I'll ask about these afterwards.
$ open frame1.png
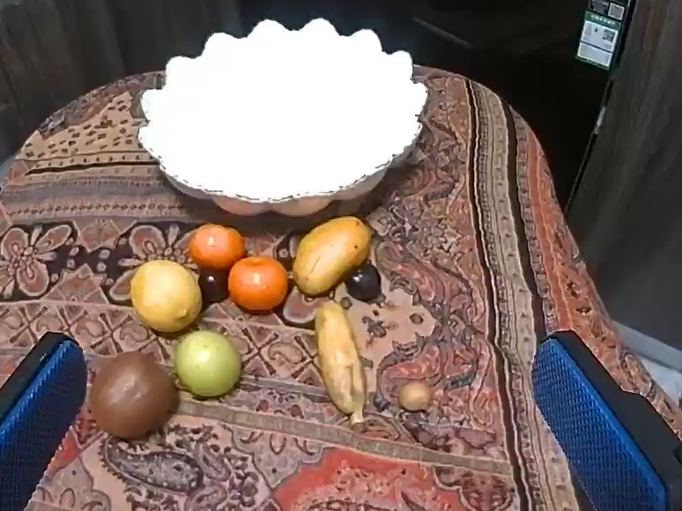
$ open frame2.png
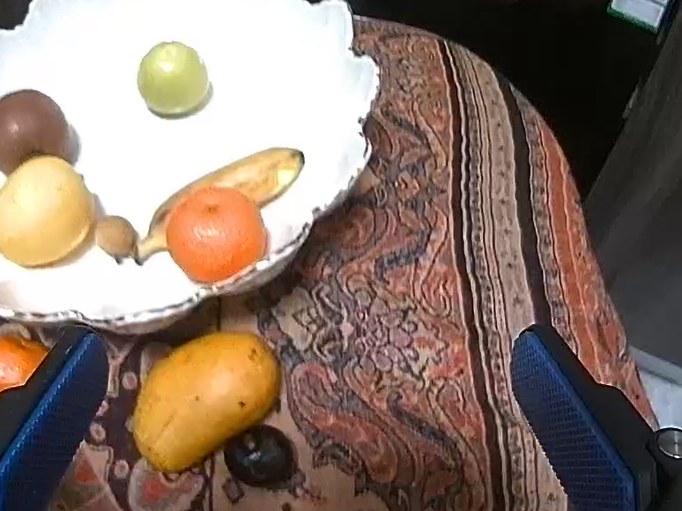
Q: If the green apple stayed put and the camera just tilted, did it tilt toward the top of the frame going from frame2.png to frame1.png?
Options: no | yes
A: yes
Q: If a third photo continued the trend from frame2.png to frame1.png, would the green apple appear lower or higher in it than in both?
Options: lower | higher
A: lower
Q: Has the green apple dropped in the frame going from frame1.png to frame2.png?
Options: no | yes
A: no
